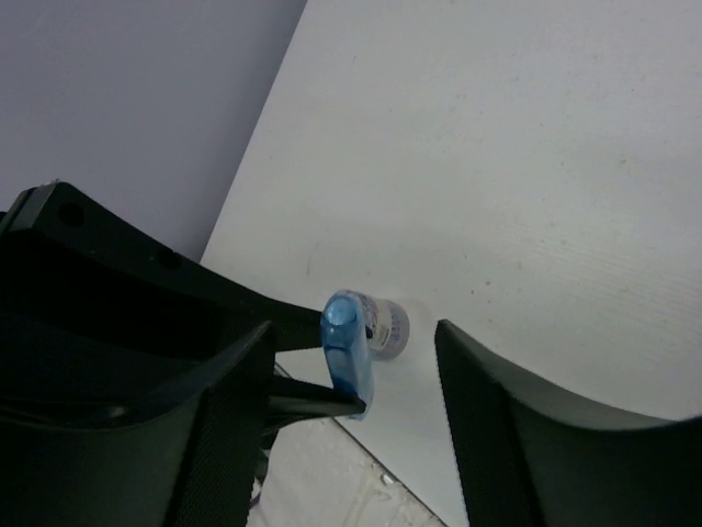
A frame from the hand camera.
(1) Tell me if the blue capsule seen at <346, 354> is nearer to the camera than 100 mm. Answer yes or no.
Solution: no
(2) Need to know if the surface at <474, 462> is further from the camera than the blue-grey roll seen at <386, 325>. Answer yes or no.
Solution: no
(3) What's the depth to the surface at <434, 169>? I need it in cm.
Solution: around 42.6 cm
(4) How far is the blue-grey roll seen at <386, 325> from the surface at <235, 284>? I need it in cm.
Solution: around 23.0 cm
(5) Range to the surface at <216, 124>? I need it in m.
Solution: around 0.696 m
